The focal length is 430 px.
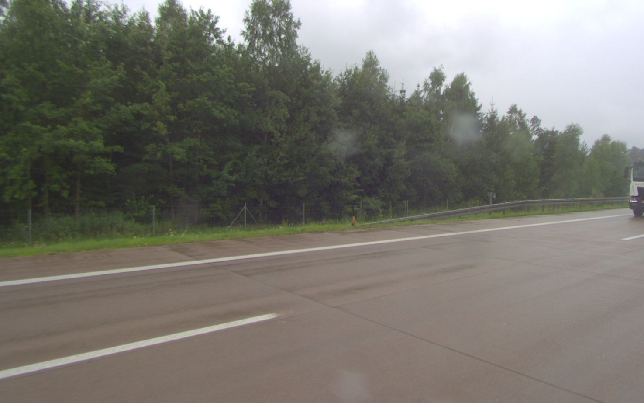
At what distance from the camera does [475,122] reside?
51.1m

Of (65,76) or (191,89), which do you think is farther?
(191,89)

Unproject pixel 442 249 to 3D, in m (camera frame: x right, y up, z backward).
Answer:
(2.81, -1.07, -10.08)

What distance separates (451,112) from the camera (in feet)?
146

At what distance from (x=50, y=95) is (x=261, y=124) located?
11.7 metres

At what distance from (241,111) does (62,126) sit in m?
12.3

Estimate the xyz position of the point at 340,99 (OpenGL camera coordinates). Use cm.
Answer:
(161, 846, -3698)

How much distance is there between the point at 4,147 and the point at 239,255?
55.0 ft

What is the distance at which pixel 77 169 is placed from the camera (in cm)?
2324

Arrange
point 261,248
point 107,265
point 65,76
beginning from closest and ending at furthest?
1. point 107,265
2. point 261,248
3. point 65,76

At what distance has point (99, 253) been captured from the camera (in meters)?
9.74

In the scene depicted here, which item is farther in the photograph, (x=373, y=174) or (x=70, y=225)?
(x=373, y=174)

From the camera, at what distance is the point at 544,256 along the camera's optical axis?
29.7 feet

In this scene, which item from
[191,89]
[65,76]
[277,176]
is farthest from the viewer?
[191,89]

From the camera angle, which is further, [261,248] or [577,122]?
[577,122]

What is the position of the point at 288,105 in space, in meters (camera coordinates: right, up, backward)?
(-2.38, 6.61, -30.96)

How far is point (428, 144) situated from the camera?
38.5 m

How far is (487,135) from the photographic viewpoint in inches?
1858

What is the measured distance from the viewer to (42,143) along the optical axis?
1975 cm

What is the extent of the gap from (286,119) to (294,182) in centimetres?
522

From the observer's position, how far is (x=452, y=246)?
412 inches

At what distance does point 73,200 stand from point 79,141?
484 centimetres

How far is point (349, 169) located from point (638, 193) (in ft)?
60.1
